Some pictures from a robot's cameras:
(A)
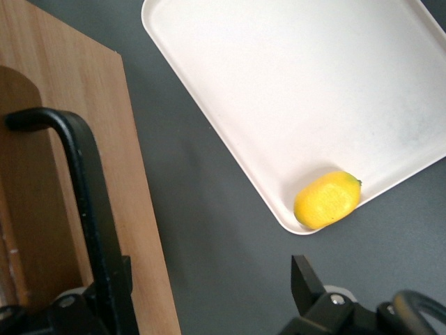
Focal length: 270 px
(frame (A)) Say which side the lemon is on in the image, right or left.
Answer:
right
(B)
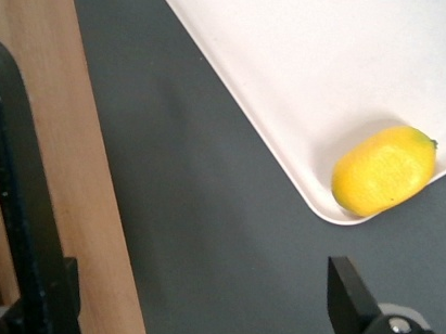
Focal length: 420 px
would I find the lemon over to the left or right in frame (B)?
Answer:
right
